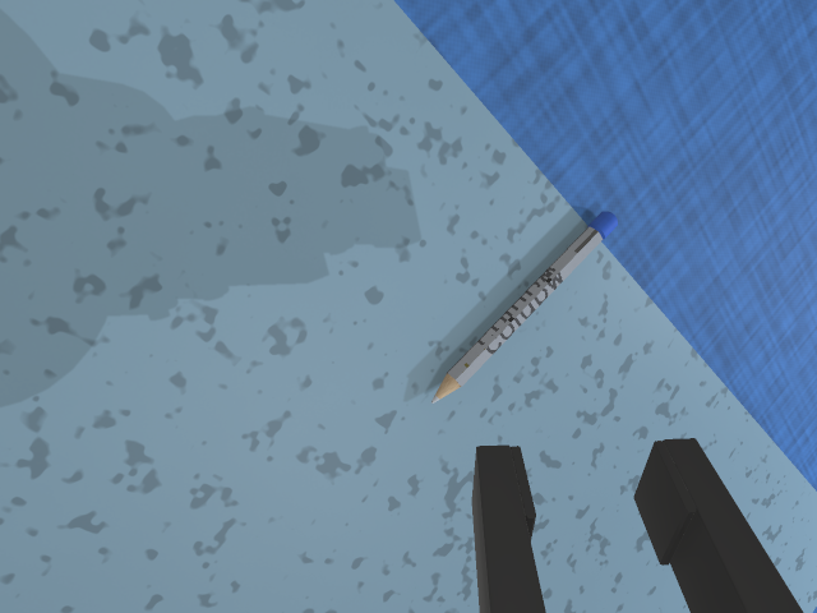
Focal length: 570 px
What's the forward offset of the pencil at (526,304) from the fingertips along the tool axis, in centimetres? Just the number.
7.8
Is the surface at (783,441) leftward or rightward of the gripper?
right
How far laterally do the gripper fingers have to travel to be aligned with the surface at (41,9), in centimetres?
10.7 left
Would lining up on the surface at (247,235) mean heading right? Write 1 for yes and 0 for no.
0
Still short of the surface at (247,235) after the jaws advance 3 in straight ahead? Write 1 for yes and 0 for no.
0
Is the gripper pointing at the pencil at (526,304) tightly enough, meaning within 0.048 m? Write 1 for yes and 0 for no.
1
